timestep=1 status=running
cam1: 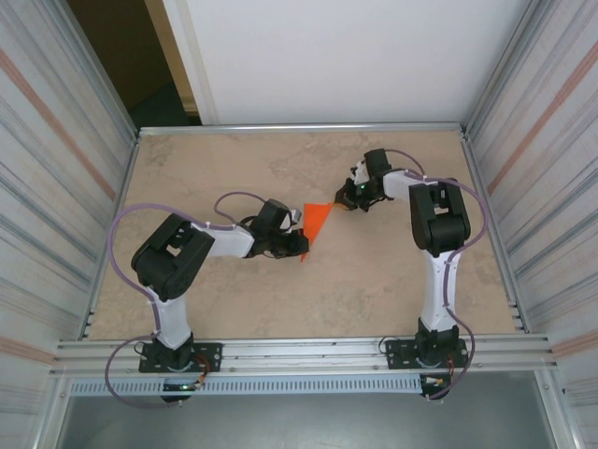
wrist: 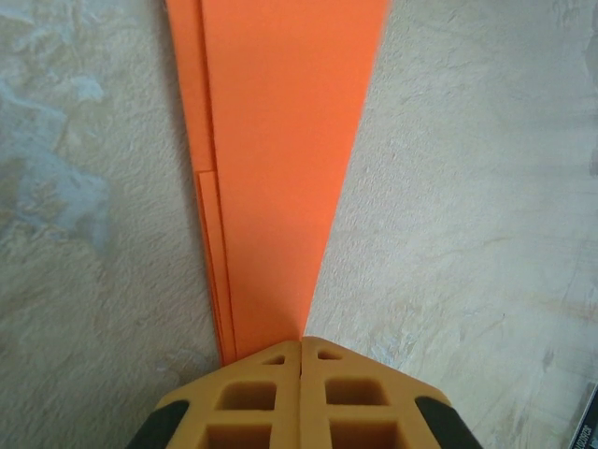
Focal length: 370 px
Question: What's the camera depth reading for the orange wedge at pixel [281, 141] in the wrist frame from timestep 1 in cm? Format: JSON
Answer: {"value_cm": 8.2}

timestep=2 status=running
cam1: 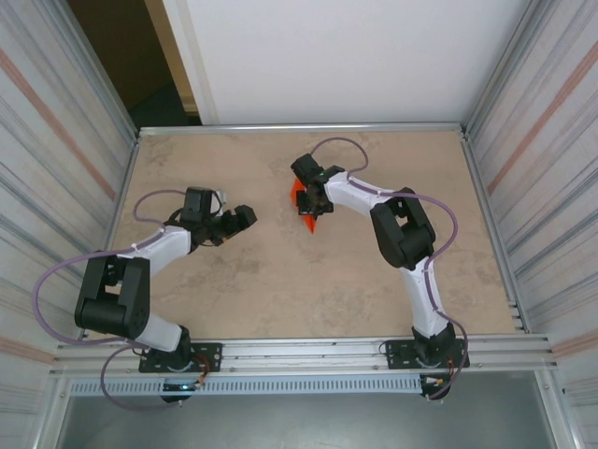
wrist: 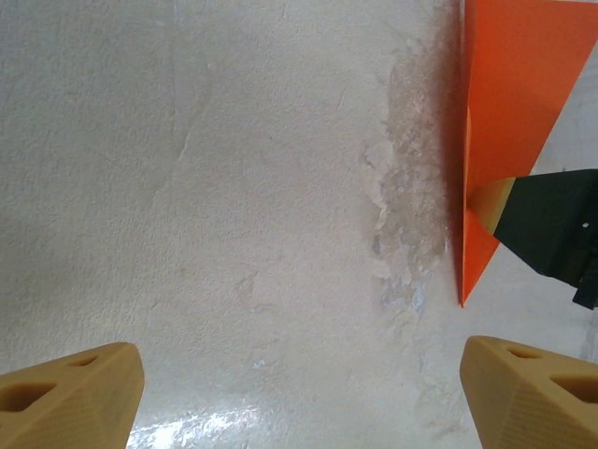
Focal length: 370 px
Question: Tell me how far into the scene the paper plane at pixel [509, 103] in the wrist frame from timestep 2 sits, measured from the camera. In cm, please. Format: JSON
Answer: {"value_cm": 22.7}

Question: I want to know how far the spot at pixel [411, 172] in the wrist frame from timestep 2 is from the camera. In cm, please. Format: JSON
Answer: {"value_cm": 21.8}

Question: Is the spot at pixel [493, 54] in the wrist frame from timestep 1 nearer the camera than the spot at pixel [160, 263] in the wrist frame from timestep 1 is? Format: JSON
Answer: {"value": false}

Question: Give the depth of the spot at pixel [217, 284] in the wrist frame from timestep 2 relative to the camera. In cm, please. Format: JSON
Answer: {"value_cm": 14.4}

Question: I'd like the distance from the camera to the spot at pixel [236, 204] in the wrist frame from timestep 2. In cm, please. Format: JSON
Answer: {"value_cm": 14.8}

